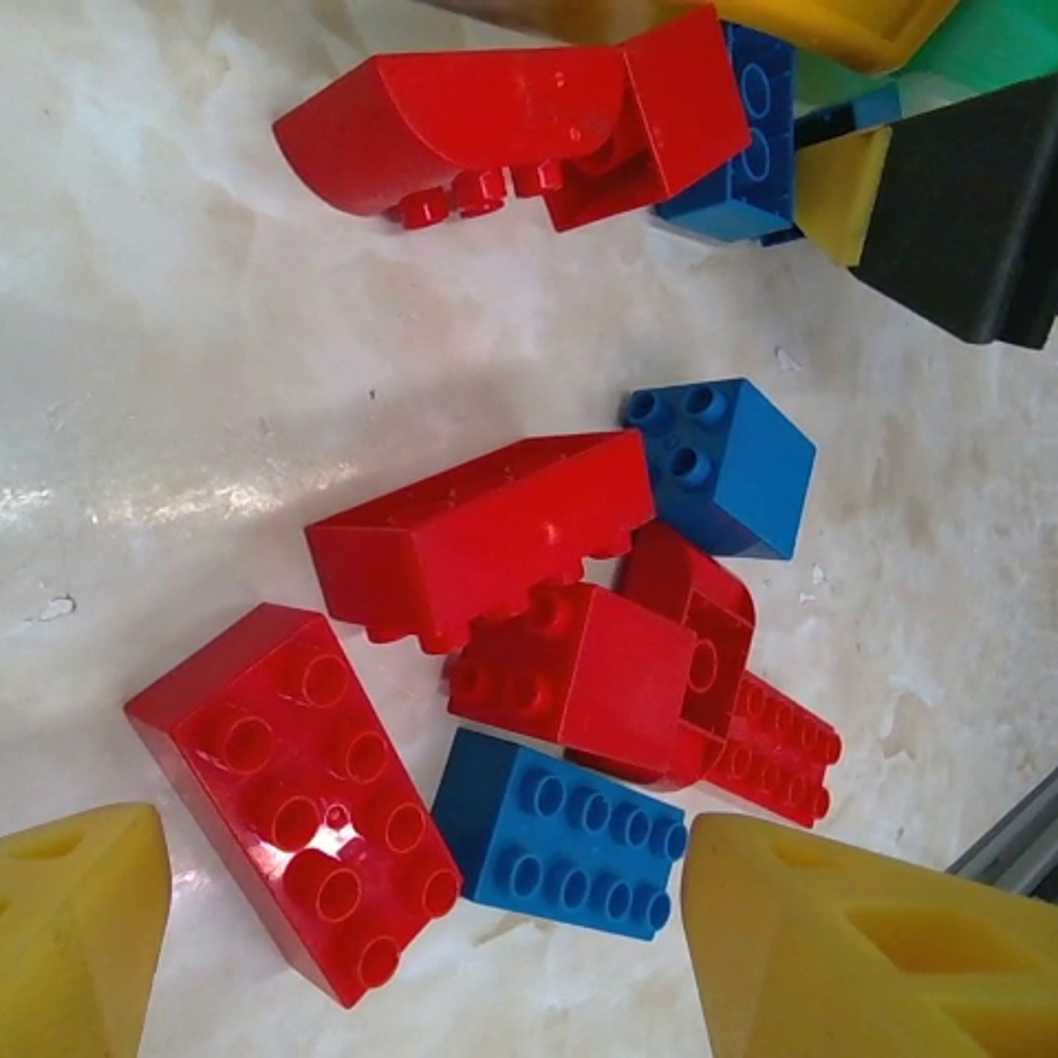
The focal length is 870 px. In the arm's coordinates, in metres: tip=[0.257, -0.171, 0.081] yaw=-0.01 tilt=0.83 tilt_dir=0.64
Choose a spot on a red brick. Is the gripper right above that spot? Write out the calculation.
Red brick: pixel (298, 794)
Going straight down, the gripper lands at: (214, 764)
Error right in the image ~ 0.014 m
Error up in the image ~ -0.007 m
Image right, in the arm's axes = (cos(yaw), sin(yaw)) = (cos(-0.01), sin(-0.01)) = (1.000, -0.010)
Image up, in the arm's axes = (-sin(yaw), cos(yaw)) = (0.010, 1.000)
Move = error right * image right + error up * image up = 0.014 * (1.000, -0.010) + (-0.007) * (0.010, 1.000) = (0.014, -0.007) m
Goal = tip + move = (0.257, -0.171) + (0.014, -0.007) = (0.271, -0.178) m
Length of the move = sqrt(0.014**2 + (-0.007)**2) = 0.016 m
Lined up (within 0.02 m)? 0.016 < 0.02, so yes
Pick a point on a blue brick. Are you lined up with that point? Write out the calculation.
Blue brick: pixel (563, 834)
Going straight down, the gripper lands at: (214, 764)
Error right in the image ~ 0.080 m
Error up in the image ~ -0.027 m
Image right, in the arm's axes = (cos(yaw), sin(yaw)) = (cos(-0.01), sin(-0.01)) = (1.000, -0.010)
Image up, in the arm's axes = (-sin(yaw), cos(yaw)) = (0.010, 1.000)
Move = error right * image right + error up * image up = 0.080 * (1.000, -0.010) + (-0.027) * (0.010, 1.000) = (0.080, -0.028) m
Goal = tip + move = (0.257, -0.171) + (0.080, -0.028) = (0.337, -0.199) m
Length of the move = sqrt(0.080**2 + (-0.028)**2) = 0.085 m
Lined up (within 0.02 m)? 0.085 >= 0.02, so no
